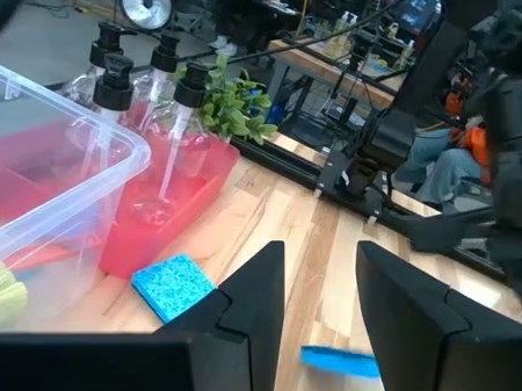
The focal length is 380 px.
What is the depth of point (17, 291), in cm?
24.6
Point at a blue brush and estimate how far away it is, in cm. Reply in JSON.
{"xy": [334, 360], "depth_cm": 34.7}
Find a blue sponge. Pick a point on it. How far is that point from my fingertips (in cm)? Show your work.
Where the fingertips would meet: pixel (323, 260), depth ≈ 11.0 cm
Blue sponge: pixel (172, 283), depth ≈ 36.7 cm
Forward = object depth − fingertip depth = 36.7 − 11.0 = 25.7 cm
Right of the fingertips ≈ -12.4 cm
Down from the fingertips ≈ 6.8 cm
Straight-line distance = √(forward² + right² + down²) = √(25.7² + (-12.4)² + 6.8²) = 29.3 cm
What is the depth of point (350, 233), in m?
0.609
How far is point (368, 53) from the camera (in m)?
1.758
